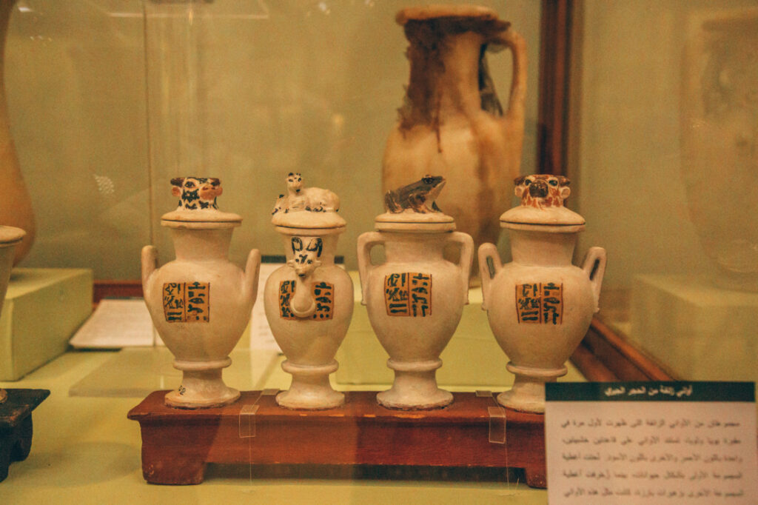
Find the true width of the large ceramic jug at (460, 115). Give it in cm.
about 17.0cm
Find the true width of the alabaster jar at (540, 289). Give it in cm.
about 12.5cm
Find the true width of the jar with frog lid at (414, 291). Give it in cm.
about 11.4cm
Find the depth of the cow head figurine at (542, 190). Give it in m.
about 1.187m
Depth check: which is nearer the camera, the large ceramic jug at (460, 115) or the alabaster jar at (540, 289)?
the alabaster jar
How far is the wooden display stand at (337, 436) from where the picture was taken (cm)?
about 118.7cm
